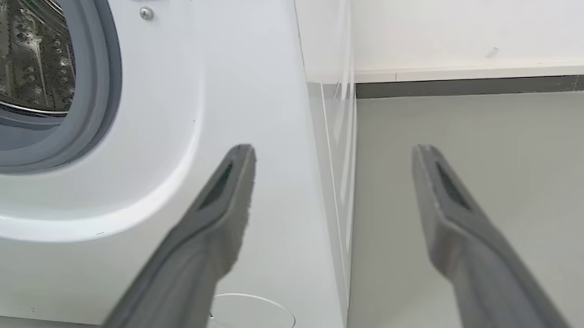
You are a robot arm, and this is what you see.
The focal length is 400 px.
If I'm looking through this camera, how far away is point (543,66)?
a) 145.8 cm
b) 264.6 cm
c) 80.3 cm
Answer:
c
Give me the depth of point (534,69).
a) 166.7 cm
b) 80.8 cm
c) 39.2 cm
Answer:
b
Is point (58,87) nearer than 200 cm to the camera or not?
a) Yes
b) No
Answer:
a
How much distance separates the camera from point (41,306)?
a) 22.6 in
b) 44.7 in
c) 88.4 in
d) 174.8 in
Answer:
a
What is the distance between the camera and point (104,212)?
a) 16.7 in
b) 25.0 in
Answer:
a
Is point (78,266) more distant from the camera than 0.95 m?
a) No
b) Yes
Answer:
a
